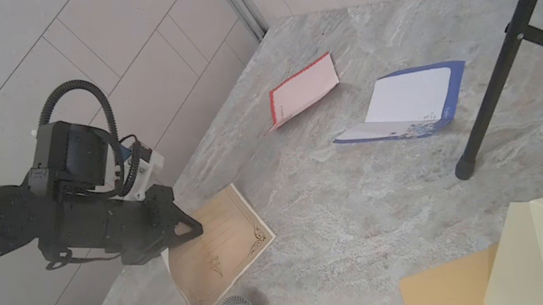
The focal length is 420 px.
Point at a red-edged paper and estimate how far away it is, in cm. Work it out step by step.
Pixel: (312, 83)
Opposite edges: (271, 111), (334, 68)
Size in the image = √((334 - 271)² + (111 - 68)²) = 76 px
True size ≈ 12.5 cm
Distance from the camera = focal length × true size / size in the image = 420 × 12.5 / 76 = 69.1 cm
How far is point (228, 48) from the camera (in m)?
0.894
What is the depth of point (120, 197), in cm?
50.5
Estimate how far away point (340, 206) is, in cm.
55.6
